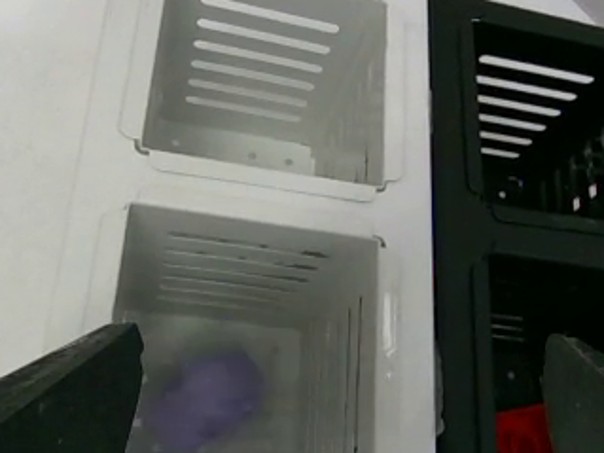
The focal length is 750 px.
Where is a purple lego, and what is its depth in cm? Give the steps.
Pixel: (209, 393)
Endpoints: (150, 428), (260, 372)
Span in the image = √((260 − 150)² + (428 − 372)²) = 123 px
Physical span ≈ 5.0 cm
Distance = focal length × physical span ÷ span in the image = 750 × 5.0 ÷ 123 = 30.5 cm
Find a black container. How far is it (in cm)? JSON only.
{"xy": [453, 241], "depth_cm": 23.4}
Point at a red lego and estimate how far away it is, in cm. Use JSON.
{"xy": [523, 446], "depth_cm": 29.9}
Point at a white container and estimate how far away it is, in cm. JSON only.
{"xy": [406, 374], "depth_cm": 21.4}
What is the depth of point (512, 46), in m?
0.283
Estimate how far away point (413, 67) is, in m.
0.255
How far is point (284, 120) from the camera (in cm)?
33.2
